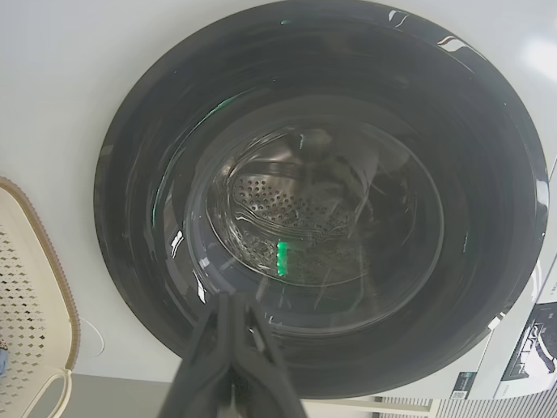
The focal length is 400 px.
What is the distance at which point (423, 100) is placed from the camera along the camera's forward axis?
1.213ft

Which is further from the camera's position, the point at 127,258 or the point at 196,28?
the point at 127,258

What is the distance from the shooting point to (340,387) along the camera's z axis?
1.689 feet

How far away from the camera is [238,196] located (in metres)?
0.50

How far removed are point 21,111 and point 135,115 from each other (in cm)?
13.8

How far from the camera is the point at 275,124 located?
0.42 meters

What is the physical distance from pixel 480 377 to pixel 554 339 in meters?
0.11

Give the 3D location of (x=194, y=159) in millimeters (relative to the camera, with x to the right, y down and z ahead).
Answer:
(-89, -53, 426)

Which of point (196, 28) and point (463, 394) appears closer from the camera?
point (196, 28)

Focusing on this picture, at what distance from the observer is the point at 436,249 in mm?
465

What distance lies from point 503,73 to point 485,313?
0.25 meters

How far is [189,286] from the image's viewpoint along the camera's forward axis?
0.50m

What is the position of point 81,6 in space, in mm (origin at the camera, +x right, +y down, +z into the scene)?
(-179, -184, 357)

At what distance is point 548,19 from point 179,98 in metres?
0.32

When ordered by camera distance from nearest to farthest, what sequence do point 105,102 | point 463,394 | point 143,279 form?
point 105,102
point 143,279
point 463,394

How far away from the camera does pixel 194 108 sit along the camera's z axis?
37.8 centimetres

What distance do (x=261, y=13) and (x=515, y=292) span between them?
37.5 centimetres

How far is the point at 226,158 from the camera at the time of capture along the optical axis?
0.45m

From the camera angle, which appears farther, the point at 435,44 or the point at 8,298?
the point at 8,298

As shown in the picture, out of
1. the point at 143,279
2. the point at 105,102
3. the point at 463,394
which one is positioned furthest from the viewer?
the point at 463,394

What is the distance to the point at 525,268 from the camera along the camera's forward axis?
0.43m

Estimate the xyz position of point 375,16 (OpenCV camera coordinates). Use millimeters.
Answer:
(74, -149, 327)

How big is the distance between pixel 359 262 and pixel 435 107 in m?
0.23
